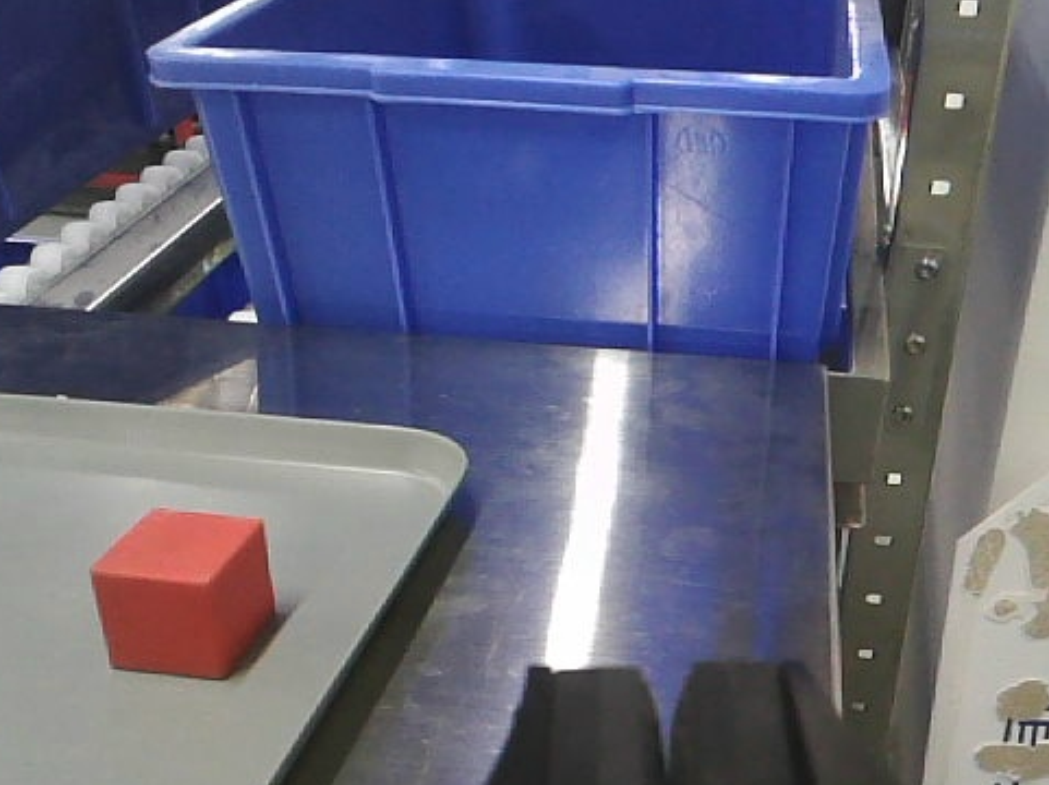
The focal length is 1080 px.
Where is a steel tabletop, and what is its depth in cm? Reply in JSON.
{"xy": [624, 461], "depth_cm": 42.8}
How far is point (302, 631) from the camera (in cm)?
32.8
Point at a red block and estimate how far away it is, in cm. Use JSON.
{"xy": [177, 592], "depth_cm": 28.9}
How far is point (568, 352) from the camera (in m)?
0.523
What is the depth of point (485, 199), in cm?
51.1
